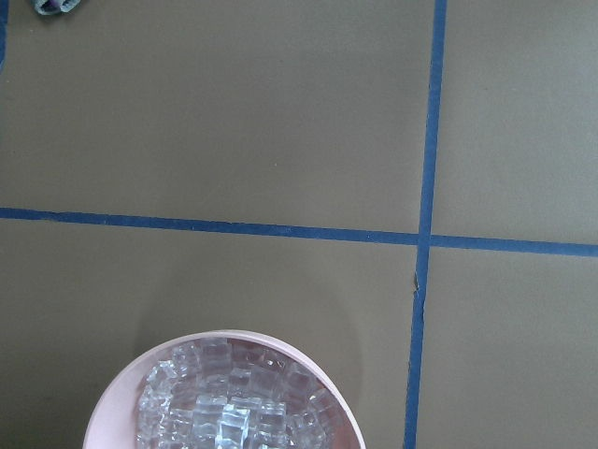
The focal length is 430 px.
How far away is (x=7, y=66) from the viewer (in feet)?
1.336

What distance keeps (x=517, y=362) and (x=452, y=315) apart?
0.220 feet

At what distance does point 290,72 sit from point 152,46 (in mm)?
129

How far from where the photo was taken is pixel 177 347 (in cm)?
33.3

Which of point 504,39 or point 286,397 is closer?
point 286,397

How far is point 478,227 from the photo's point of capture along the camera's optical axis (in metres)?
0.372

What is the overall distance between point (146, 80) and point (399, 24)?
23.2 centimetres

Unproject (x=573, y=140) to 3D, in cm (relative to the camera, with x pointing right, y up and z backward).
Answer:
(23.1, 6.9, -36.4)

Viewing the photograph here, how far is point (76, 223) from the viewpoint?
403 mm

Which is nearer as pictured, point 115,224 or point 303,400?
point 303,400

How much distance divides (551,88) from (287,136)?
0.228 metres

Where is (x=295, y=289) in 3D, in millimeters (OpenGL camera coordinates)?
(-4, -59, -386)

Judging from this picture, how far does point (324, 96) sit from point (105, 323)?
0.289 metres

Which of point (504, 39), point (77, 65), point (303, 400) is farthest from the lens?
point (77, 65)

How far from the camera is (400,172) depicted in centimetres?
37.7

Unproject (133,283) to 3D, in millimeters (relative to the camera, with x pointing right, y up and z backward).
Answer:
(-154, -56, -399)

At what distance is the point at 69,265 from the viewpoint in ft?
1.326

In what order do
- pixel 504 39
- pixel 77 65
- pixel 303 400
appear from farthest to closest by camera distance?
pixel 77 65, pixel 504 39, pixel 303 400

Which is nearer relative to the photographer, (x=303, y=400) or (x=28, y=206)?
(x=303, y=400)

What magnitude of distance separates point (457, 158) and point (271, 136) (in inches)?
6.43

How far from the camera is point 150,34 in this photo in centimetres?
39.5

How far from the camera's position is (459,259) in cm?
37.3

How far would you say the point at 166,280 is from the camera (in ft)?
1.300
